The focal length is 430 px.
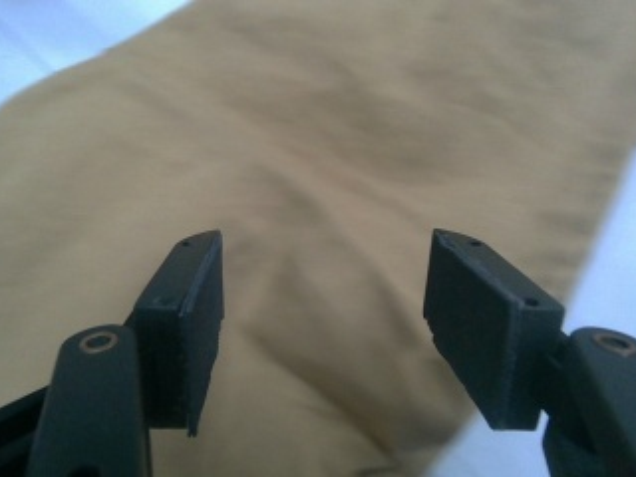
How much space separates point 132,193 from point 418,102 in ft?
0.362

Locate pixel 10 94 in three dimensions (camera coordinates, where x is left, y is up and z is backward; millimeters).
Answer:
(123, 58, -163)

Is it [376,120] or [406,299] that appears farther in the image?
[376,120]

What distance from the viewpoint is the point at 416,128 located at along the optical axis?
0.537 ft

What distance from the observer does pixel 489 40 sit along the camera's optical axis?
7.30 inches

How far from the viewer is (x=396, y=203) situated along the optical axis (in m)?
0.150

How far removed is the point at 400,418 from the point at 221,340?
5.5cm

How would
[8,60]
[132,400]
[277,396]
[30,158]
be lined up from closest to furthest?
[132,400]
[277,396]
[30,158]
[8,60]

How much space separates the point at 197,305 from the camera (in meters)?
0.076

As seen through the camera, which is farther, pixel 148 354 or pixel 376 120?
pixel 376 120

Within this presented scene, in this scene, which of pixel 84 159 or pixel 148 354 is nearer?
pixel 148 354

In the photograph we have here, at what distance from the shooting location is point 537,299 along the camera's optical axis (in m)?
0.075

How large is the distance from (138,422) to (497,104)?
0.168 m

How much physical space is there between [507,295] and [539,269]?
0.259 ft

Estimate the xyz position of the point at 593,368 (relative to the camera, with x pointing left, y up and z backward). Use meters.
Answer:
(-0.039, -0.018, -0.064)

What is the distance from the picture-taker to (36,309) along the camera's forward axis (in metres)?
0.127

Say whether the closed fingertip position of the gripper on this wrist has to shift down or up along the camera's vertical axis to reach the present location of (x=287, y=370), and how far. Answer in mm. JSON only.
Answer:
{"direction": "down", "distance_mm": 32}

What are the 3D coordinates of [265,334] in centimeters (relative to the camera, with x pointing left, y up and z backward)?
(1.6, -2.9, -12.8)

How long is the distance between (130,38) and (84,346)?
6.14 inches

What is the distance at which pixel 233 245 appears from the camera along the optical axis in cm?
13.8

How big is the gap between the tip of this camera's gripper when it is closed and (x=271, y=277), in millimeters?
27

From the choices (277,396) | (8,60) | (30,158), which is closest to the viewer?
(277,396)

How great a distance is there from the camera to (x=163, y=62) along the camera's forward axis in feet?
0.553

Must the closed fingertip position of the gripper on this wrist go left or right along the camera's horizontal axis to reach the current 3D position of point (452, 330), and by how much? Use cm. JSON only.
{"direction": "right", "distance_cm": 2.7}

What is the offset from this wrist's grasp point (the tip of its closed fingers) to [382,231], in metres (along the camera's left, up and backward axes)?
(-0.021, 0.009, -0.030)

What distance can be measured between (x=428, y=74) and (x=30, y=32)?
17.0 cm

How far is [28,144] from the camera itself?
0.485ft
